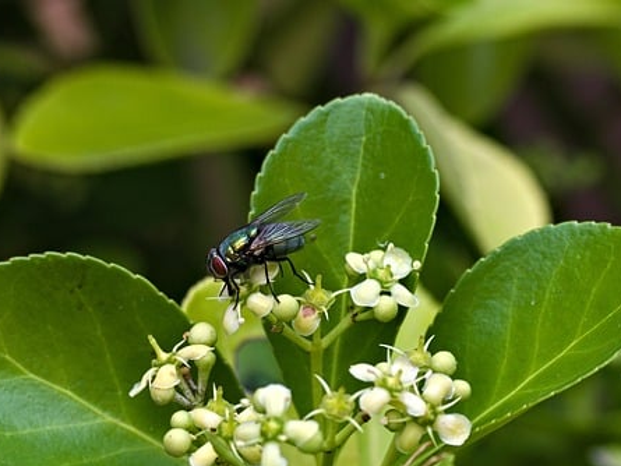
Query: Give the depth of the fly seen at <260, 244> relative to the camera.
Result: ~0.170m.
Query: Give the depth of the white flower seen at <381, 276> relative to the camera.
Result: ~0.165m.
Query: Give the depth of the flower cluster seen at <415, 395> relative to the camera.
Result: ~0.157m.
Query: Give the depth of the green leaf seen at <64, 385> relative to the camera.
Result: ~0.168m.
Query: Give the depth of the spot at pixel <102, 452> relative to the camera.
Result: ~0.168m.
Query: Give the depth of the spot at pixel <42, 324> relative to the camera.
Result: ~0.166m.
